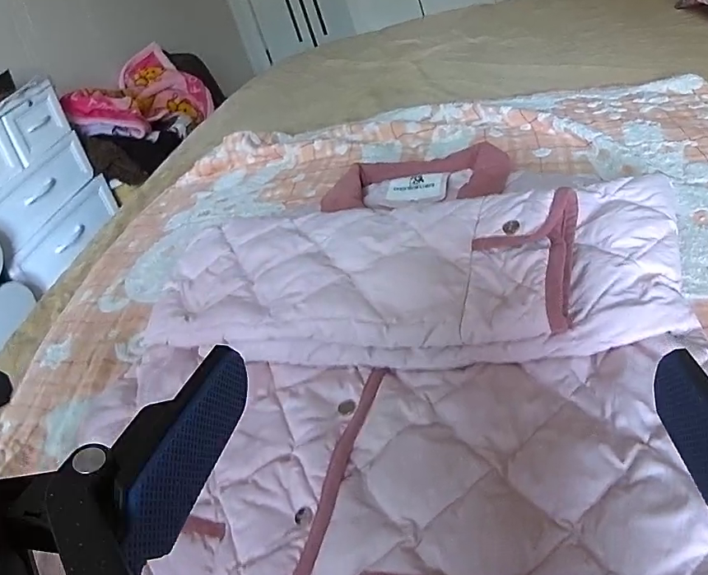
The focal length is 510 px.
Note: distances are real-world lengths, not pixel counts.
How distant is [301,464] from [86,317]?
496 millimetres

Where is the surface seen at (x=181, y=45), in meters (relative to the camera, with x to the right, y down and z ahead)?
(-1.106, -1.393, 2.691)

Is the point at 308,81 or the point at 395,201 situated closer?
the point at 395,201

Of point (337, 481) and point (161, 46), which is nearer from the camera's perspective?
point (337, 481)

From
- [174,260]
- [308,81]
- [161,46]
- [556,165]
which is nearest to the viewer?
[556,165]

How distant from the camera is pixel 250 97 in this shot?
1394mm

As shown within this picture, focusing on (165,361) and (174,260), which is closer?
(165,361)

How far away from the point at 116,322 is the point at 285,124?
61.3cm

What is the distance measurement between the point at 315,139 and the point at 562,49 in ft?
1.91

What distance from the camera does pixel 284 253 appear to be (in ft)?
1.62

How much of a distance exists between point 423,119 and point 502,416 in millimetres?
593

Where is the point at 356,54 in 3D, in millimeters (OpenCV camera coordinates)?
(-12, -703, 1431)

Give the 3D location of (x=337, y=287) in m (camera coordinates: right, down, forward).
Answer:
(-0.014, 0.000, 0.426)

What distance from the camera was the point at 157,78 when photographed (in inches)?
85.88

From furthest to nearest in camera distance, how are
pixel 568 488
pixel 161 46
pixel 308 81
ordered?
pixel 161 46 > pixel 308 81 > pixel 568 488

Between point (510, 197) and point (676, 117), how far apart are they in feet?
1.23

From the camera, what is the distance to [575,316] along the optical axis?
0.34 meters

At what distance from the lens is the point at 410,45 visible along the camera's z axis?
4.290ft

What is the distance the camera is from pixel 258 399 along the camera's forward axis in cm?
42.3

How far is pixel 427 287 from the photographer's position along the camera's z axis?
1.302 feet

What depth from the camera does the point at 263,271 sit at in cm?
48.6

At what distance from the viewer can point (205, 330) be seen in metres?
0.47

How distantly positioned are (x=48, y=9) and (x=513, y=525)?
8.194 ft
